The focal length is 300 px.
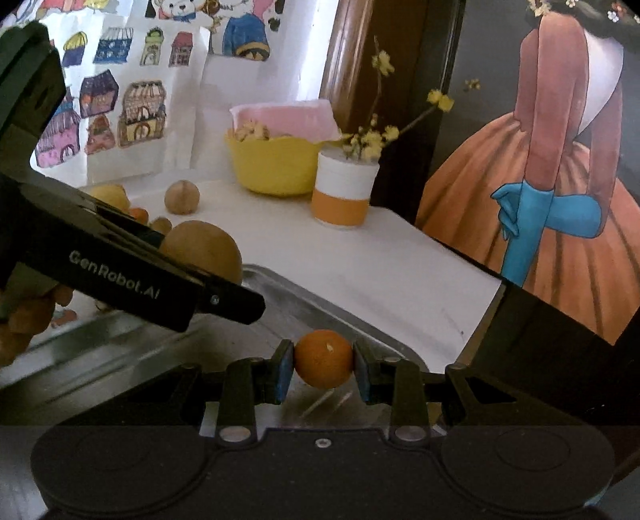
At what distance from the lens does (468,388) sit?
7.3 centimetres

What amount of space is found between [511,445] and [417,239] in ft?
1.297

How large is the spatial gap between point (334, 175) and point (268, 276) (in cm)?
17.7

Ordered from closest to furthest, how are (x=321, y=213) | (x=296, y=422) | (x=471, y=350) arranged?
(x=296, y=422) < (x=471, y=350) < (x=321, y=213)

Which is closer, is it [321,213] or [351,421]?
[351,421]

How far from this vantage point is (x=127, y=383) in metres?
0.148

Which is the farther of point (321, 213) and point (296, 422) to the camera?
point (321, 213)

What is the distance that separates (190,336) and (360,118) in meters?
0.494

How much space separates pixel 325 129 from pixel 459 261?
0.916 feet

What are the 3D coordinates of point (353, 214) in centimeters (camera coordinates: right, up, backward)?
(3.9, 8.0, -38.9)

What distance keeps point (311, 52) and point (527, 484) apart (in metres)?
0.666

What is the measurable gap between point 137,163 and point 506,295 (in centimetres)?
76.2

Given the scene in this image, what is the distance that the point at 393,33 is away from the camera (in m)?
0.444

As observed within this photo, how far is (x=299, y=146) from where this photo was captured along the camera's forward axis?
0.377m

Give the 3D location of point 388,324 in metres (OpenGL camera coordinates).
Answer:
(0.056, -0.042, -0.250)

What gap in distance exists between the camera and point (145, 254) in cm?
8.8

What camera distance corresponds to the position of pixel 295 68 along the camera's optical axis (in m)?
0.499

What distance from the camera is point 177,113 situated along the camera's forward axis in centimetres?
38.4

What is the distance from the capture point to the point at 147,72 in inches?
12.03

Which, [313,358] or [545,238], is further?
[545,238]

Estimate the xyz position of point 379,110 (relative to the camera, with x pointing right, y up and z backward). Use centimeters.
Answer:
(11.4, 33.6, -54.0)

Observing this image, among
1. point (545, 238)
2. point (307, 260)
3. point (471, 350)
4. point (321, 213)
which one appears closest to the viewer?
point (471, 350)

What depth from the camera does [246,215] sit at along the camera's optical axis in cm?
38.8
